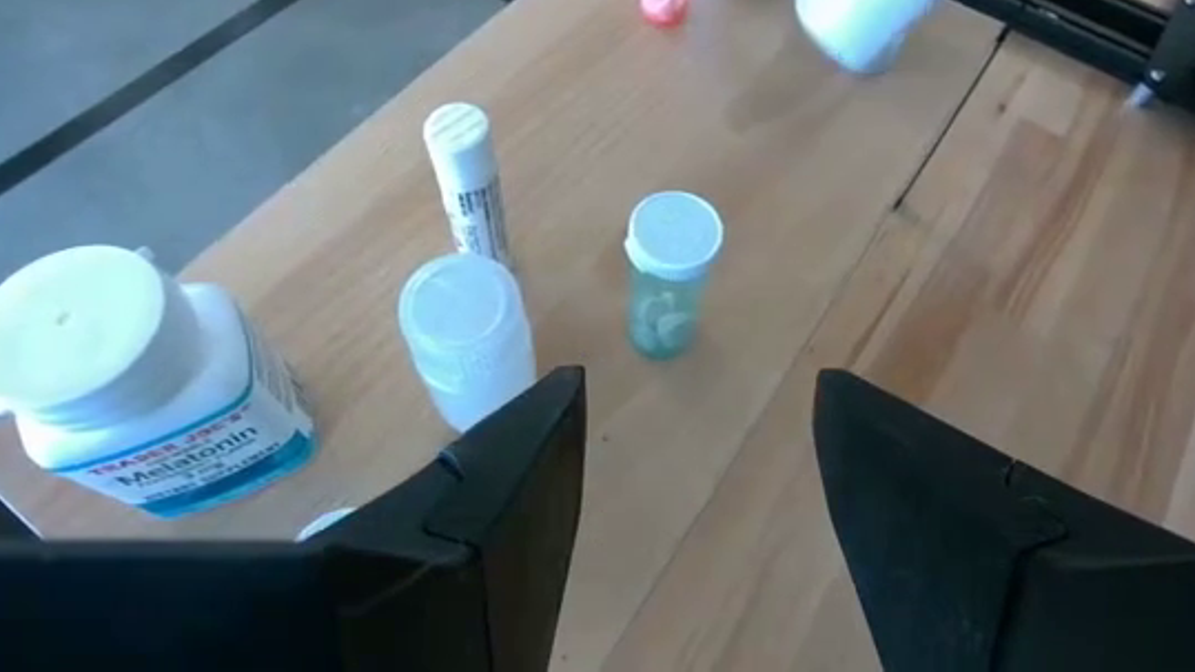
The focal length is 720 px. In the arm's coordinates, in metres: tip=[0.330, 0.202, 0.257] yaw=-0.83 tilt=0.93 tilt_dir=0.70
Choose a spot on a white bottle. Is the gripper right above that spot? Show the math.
White bottle: pixel (143, 384)
Going straight down, the gripper lands at: (662, 569)
Gap right in the image ≈ -0.119 m
Gap up in the image ≈ 0.022 m
Image right, in the arm's axes = (cos(yaw), sin(yaw)) = (cos(-0.83), sin(-0.83)) = (0.675, -0.738)
Image up, in the arm's axes = (-sin(yaw), cos(yaw)) = (0.738, 0.675)
Move = gap right × image right + gap up × image up = -0.119 × (0.675, -0.738) + 0.022 × (0.738, 0.675) = (-0.064, 0.103) m
Target = tip + move = (0.330, 0.202) + (-0.064, 0.103) = (0.266, 0.305) m
Distance to move = √((-0.064)² + 0.103²) = 0.121 m
Lined up (within 0.02 m)? 0.121 ≥ 0.02, so no
